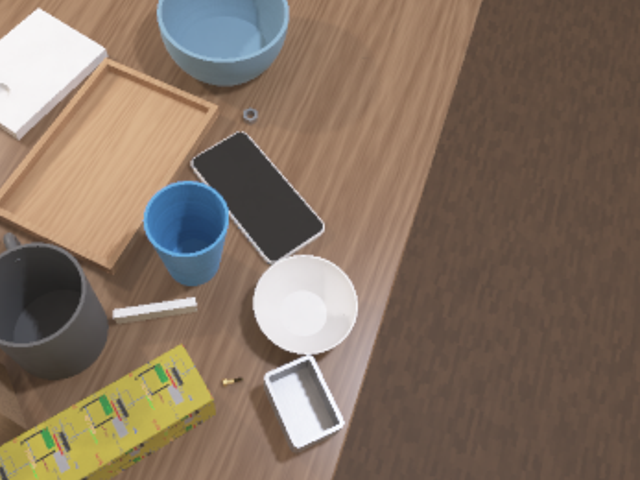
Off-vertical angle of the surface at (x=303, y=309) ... 90°
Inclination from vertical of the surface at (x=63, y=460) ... 90°
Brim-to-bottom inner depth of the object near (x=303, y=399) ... 1.2 inches
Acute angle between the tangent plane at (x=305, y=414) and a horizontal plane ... 0°
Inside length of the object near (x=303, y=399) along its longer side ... 2.5 inches
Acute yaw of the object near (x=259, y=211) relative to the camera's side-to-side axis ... 51°
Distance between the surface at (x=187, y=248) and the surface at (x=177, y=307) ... 2.8 inches
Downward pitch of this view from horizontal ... 64°
